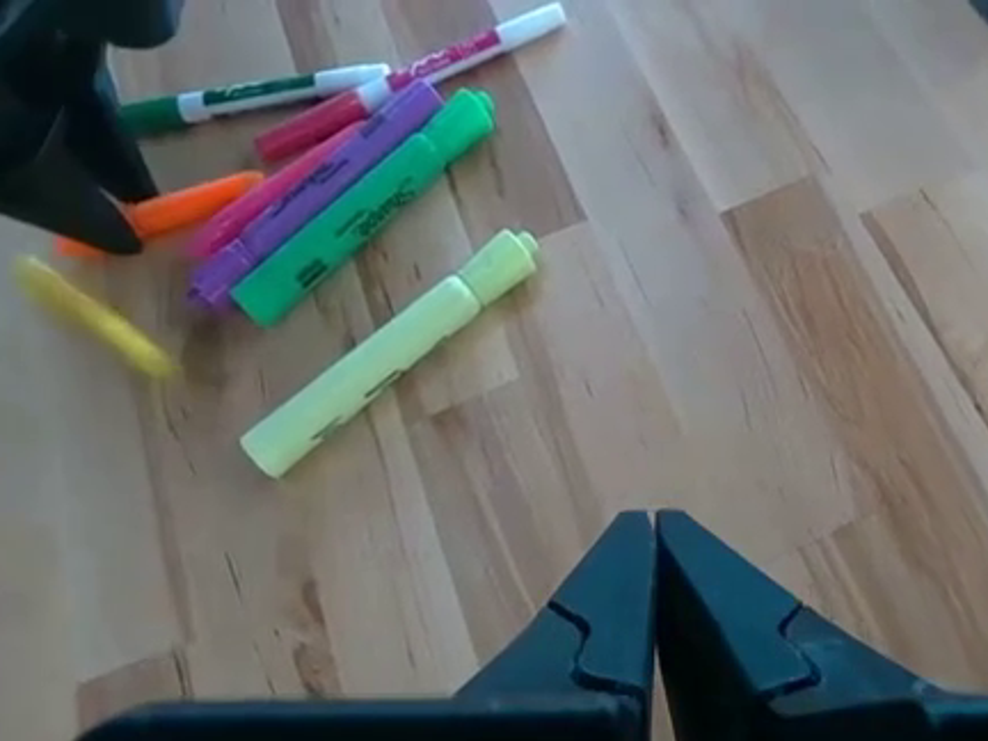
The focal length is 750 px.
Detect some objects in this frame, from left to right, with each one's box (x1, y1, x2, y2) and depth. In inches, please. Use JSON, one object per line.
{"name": "yellow marker", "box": [14, 256, 176, 377], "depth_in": 11.8}
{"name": "green dry erase marker", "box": [119, 64, 389, 137], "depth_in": 12.3}
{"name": "purple highlighter", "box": [188, 80, 444, 309], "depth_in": 11.2}
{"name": "pink highlighter", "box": [188, 121, 361, 261], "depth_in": 11.3}
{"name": "green highlighter", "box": [231, 89, 494, 327], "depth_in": 10.7}
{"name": "light yellow highlighter", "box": [240, 231, 537, 478], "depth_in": 9.9}
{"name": "red dry erase marker", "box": [256, 2, 565, 162], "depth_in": 11.8}

